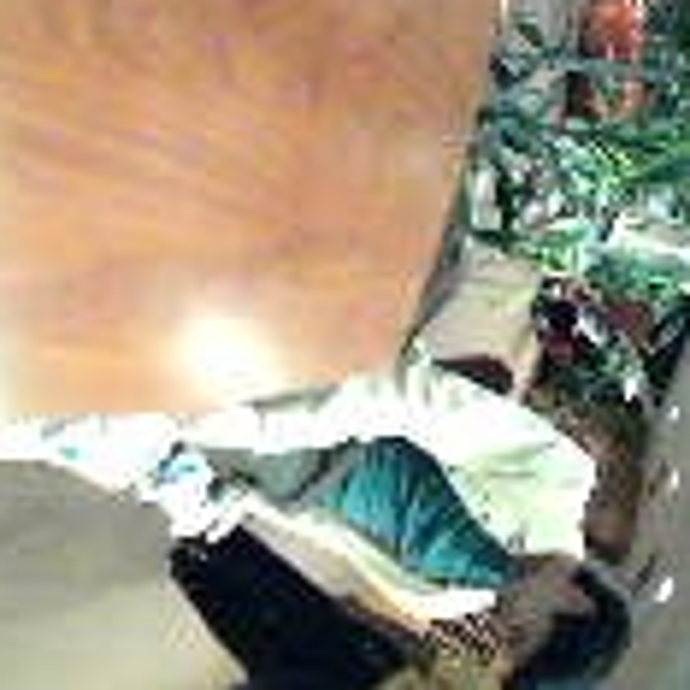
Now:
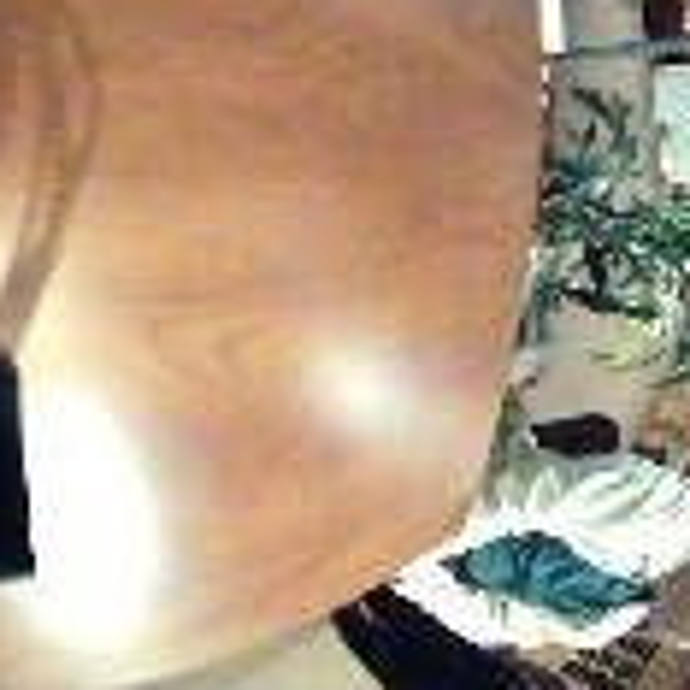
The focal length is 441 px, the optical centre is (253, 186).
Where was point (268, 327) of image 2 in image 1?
out of view
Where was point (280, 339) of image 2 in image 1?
out of view
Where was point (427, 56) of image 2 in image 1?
out of view
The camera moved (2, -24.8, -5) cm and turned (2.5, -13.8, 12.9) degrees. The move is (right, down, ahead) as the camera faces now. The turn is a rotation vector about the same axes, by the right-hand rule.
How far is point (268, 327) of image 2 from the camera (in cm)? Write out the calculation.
Same point in image 1: out of view, so can't triangulate
Depth by eye ≈ 24.2 cm
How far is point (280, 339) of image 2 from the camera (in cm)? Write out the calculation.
Same point in image 1: out of view, so can't triangulate
Depth by eye ≈ 24.6 cm
